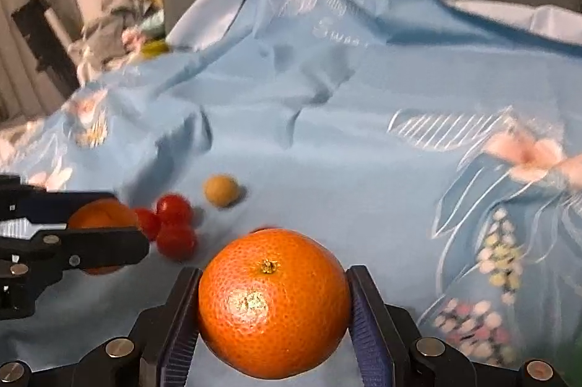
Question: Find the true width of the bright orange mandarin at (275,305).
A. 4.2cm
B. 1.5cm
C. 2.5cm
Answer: A

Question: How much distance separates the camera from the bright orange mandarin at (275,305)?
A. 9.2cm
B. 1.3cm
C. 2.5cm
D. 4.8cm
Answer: A

